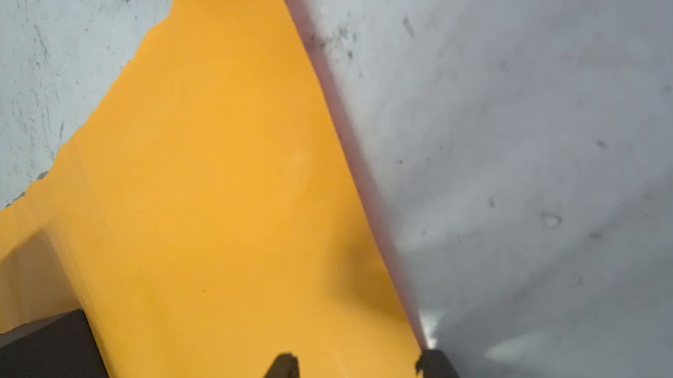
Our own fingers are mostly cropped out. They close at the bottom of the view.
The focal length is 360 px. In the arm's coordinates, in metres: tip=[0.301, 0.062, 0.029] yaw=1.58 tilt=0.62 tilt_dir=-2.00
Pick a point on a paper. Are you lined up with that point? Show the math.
Paper: at (190, 221)
Going straight down, the gripper lands at: (377, 339)
Offset right in the image ~ -0.079 m
Offset up in the image ~ 0.021 m
Image right, in the arm's axes = (cos(yaw), sin(yaw)) = (cos(1.58), sin(1.58)) = (-0.009, 1.000)
Image up, in the arm's axes = (-sin(yaw), cos(yaw)) = (-1.000, -0.009)
Move = offset right * image right + offset up * image up = -0.079 * (-0.009, 1.000) + 0.021 * (-1.000, -0.009) = (-0.020, -0.079) m
Target = tip + move = (0.301, 0.062) + (-0.020, -0.079) = (0.281, -0.017) m
Distance to move = sqrt((-0.020)**2 + (-0.079)**2) = 0.081 m
Lined up (within 0.02 m)? 0.081 >= 0.02, so no
